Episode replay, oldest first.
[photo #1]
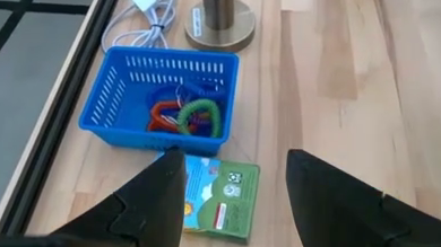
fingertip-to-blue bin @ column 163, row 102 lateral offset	left 5.8 centimetres
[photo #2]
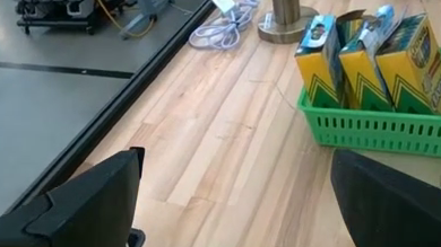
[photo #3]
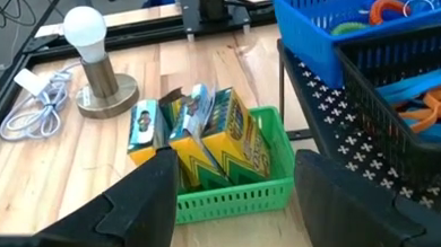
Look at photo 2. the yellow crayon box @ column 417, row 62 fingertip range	27.0 centimetres
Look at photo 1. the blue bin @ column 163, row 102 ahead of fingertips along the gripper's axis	28.9 centimetres
